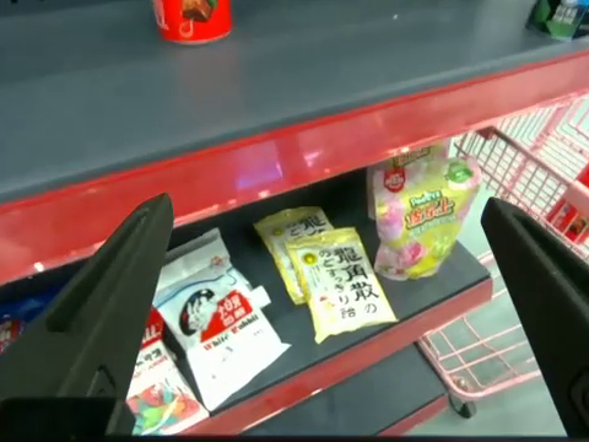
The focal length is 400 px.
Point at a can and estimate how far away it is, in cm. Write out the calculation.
Pixel: (193, 20)
Opposite edges: (157, 22), (231, 22)
Size in pixels = 231 - 157 = 74 px
Real size ≈ 6.4 cm
Depth = focal length · real size / size in pixels = 400 · 6.4 / 74 = 34.6 cm
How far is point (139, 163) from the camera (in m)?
0.23
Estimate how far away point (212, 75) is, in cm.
30.9
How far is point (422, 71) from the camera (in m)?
0.31
